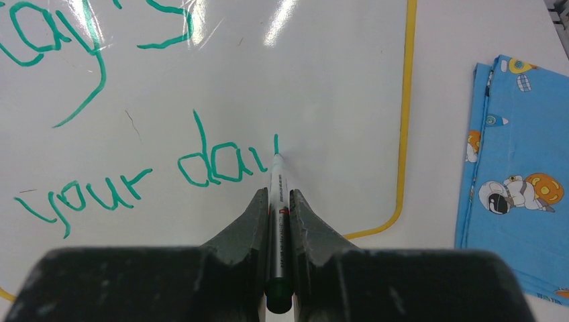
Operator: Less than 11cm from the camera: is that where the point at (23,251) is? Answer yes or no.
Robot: No.
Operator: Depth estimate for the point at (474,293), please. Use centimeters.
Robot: 3.1cm.
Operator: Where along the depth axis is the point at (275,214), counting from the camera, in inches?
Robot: 4.8in.
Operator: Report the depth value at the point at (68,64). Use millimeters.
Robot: 172mm.
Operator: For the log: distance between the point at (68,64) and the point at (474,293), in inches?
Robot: 8.5in.
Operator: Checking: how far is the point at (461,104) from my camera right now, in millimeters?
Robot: 363mm.
